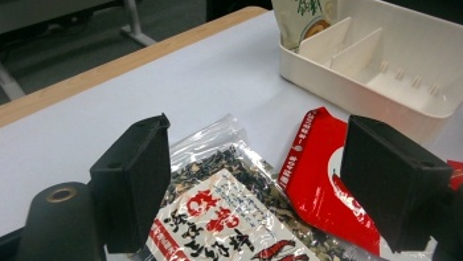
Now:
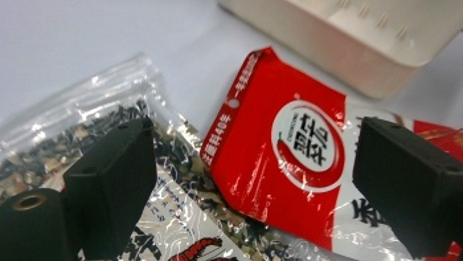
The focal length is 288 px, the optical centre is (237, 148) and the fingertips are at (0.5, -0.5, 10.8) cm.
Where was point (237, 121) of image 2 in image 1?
[302, 160]
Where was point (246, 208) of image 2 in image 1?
[312, 221]
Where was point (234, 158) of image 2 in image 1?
[301, 185]
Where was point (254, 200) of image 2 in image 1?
[317, 215]
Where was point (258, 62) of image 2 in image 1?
[314, 118]
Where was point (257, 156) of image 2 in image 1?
[318, 184]
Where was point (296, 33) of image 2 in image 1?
[343, 96]
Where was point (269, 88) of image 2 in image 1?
[324, 136]
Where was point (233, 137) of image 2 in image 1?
[299, 171]
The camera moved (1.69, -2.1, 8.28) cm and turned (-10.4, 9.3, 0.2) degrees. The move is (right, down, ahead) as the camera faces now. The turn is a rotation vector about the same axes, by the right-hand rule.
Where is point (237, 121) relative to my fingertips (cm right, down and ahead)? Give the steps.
Same point in image 1: (302, 160)
Lens distortion: small
Corrected for the turn = (302, 160) rotated by (10.4, -9.3, -0.2) degrees = (254, 108)
Shift in x = 254 - 237 = 17 px
Pixels from centre = 254 - 237 = 17 px
Depth = (focal length * move right - pixels from centre * move ahead) / shift = (288 * 1.69 - 17 * 8.28) / 17 = (486.72 - 140.76) / 17 = 345.96 / 17 = 20.4 cm
Right of the camera = (x - centre x) * depth / focal length = (237 - 237) * 20.4 / 288 = 0.0 cm
Down from the camera = (y - centre y) * depth / focal length = (121 - 148) * 20.4 / 288 = -1.9 cm
Offset = (right, down, depth) - fingertips = (0.0, -1.9, 20.4) - (0.5, -0.5, 10.8) = (-0.5, -1.4, 9.6) cm
Between the fingers? no
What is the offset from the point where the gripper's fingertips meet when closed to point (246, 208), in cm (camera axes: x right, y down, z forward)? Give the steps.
Same point in image 1: (312, 221)
Lens distortion: small
Corrected for the turn = (312, 221) rotated by (10.4, -9.3, -0.2) degrees = (262, 166)
Shift in y = 166 - 208 = -42 px
Pixels from centre = 166 - 148 = 18 px
Depth = (focal length * move down - pixels from centre * move ahead) / shift = (288 * (-2.1) - 18 * 8.28) / (-42) = (-604.8 - 149.04) / (-42) = -753.84 / (-42) = 17.9 cm
Right of the camera = (x - centre x) * depth / focal length = (246 - 237) * 17.9 / 288 = 0.6 cm
Down from the camera = (y - centre y) * depth / focal length = (208 - 148) * 17.9 / 288 = 3.7 cm
Offset = (right, down, depth) - fingertips = (0.6, 3.7, 17.9) - (0.5, -0.5, 10.8) = (0.1, 4.2, 7.1) cm
Between the fingers? no
